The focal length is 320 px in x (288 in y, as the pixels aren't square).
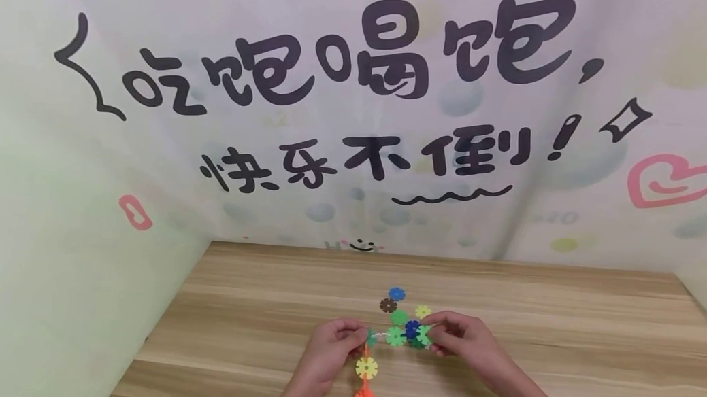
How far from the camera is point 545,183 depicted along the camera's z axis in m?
0.556

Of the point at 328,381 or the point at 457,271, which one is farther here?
the point at 457,271

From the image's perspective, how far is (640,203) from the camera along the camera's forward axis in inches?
22.59

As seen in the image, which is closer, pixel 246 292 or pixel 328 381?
pixel 328 381

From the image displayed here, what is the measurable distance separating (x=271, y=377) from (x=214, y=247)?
1.207ft

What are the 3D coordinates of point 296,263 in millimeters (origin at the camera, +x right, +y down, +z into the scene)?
(-130, 163, 745)

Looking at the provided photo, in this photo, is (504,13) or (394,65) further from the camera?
(394,65)

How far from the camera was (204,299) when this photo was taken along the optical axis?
669 mm

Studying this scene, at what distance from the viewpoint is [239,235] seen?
2.461 ft

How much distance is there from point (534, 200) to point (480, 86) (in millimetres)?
280

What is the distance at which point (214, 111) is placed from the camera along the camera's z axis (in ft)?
1.604

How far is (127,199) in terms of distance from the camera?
1.783ft

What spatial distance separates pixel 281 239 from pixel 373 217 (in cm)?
24.0

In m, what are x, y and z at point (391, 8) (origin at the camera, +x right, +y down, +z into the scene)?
(0.045, -0.248, 0.378)

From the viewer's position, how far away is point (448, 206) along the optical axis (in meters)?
0.604

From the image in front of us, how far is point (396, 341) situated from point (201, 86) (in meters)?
0.516

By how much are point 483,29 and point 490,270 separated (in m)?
0.529

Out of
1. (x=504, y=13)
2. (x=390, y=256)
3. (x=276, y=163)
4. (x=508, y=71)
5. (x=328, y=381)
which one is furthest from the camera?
(x=390, y=256)

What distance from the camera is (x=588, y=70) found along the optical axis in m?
0.408

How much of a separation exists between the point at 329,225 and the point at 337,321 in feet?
0.753

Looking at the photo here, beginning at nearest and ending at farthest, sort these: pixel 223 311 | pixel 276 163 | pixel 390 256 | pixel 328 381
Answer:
pixel 328 381 < pixel 276 163 < pixel 223 311 < pixel 390 256

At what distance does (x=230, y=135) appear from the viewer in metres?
0.522

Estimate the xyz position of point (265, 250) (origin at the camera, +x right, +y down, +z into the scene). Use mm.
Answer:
(-212, 138, 778)
